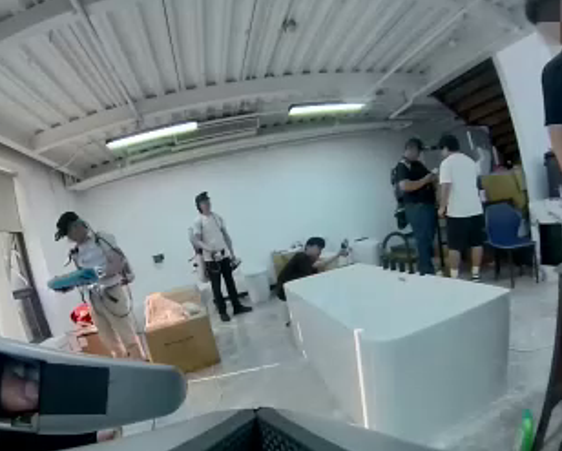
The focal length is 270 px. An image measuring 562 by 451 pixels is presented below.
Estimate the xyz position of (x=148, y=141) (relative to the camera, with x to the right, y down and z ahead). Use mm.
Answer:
(-2105, -1422, 4172)

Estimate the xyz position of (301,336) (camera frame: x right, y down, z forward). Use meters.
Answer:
(0.179, 0.885, 2.078)

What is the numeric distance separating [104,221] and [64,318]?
6.345 feet

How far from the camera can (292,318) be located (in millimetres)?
2304

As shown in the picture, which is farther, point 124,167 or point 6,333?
point 124,167

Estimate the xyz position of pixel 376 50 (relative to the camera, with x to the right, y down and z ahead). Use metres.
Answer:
(1.259, -2.310, 3.343)

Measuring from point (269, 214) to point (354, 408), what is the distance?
405.2 cm

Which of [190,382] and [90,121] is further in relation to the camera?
[90,121]

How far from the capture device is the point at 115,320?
2156 mm

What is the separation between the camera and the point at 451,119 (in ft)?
16.458

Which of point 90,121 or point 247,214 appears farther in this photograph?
point 247,214

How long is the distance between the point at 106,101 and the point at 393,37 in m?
3.533

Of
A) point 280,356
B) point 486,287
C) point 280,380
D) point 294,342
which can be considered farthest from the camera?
point 294,342

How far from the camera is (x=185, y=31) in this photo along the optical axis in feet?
7.674

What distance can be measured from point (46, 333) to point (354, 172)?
586.0 cm

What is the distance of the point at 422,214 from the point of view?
3.404 metres

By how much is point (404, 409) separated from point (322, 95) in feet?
13.892

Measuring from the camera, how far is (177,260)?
15.146 ft

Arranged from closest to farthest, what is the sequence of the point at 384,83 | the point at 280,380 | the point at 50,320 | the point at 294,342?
1. the point at 280,380
2. the point at 294,342
3. the point at 50,320
4. the point at 384,83

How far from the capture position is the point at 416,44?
10.599ft

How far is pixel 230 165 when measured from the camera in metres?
4.951

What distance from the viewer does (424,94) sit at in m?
4.371

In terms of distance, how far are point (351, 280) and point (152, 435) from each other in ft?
6.815
